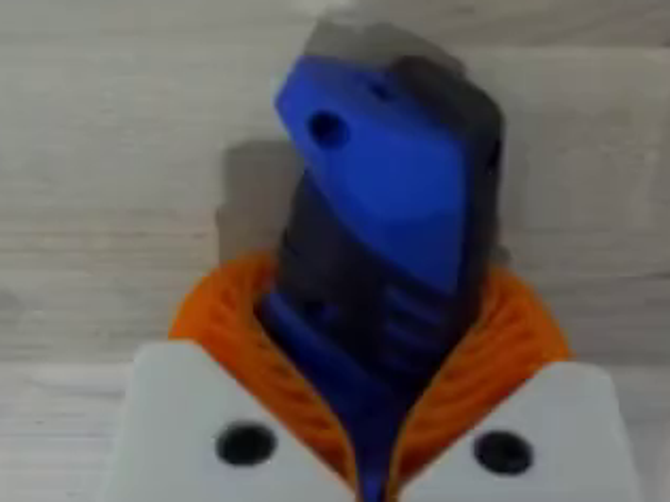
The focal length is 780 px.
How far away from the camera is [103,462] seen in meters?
0.254

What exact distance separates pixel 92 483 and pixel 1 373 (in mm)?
53

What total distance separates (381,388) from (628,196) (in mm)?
82

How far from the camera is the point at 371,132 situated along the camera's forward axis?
162 mm

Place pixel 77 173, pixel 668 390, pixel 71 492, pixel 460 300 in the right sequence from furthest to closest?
1. pixel 71 492
2. pixel 668 390
3. pixel 77 173
4. pixel 460 300

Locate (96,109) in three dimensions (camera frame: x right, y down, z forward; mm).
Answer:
(-57, -34, 185)

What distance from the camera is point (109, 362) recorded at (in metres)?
0.230

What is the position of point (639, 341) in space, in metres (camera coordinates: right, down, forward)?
(0.089, 0.026, 0.225)

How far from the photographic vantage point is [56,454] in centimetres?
25.2

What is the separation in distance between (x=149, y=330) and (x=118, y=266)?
23mm

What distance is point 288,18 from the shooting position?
6.82 inches

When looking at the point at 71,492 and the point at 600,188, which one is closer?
the point at 600,188

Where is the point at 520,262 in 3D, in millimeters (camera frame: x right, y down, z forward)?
(50, 3, 209)

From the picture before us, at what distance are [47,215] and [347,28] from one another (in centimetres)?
9.2

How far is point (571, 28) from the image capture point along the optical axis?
17.4 cm

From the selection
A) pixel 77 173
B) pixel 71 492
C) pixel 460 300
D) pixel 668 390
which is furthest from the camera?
pixel 71 492

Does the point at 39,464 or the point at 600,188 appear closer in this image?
the point at 600,188

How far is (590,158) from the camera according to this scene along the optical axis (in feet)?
0.631

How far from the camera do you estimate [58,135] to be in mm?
189

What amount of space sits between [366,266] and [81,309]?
0.303 feet

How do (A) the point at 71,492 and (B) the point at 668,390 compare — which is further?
(A) the point at 71,492

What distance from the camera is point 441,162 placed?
161 mm

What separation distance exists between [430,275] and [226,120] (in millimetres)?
62
